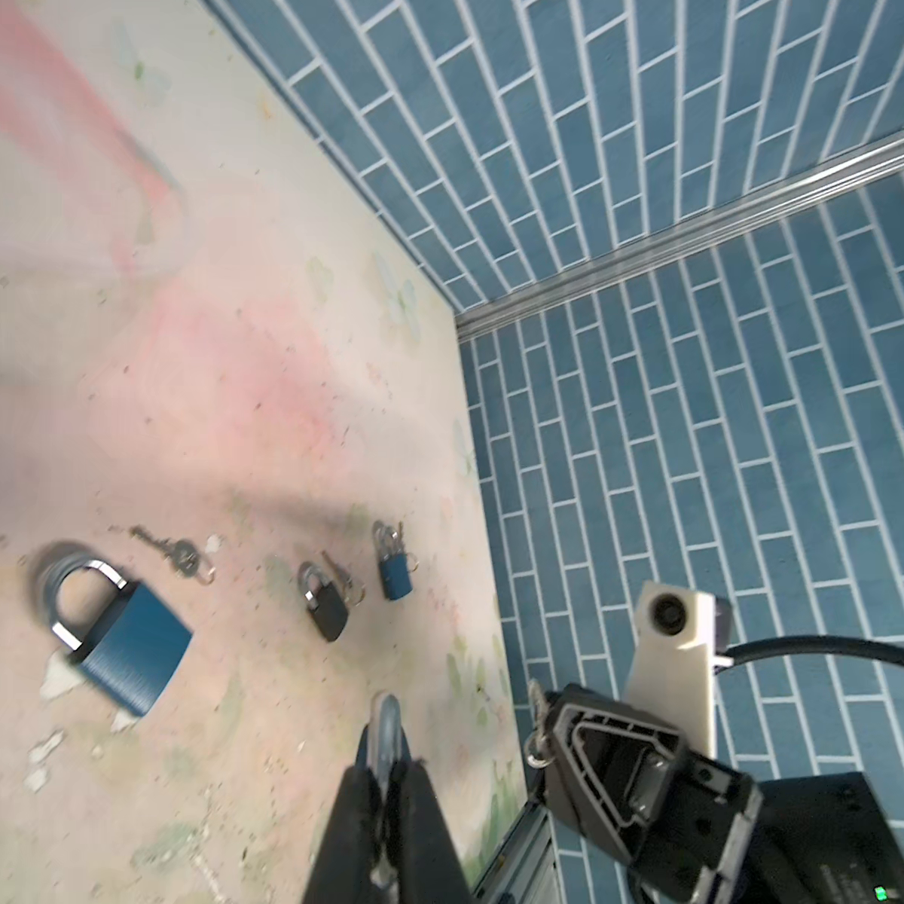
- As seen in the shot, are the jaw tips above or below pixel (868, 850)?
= above
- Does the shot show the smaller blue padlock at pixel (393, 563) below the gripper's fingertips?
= no
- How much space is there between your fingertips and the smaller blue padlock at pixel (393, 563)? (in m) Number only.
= 0.374
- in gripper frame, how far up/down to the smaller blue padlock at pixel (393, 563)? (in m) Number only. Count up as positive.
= -0.176
